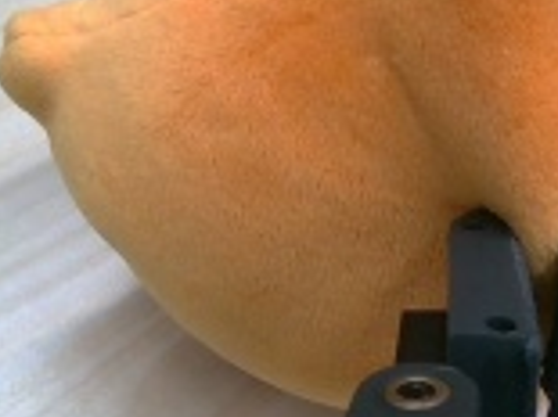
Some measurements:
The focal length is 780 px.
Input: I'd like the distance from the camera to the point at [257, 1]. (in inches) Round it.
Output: 4
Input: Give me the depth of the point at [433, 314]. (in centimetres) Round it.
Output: 9
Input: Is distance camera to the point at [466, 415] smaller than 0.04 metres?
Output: No.
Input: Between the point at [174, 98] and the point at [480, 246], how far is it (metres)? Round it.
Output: 0.04
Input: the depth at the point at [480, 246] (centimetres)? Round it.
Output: 9
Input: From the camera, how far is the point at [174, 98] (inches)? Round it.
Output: 4
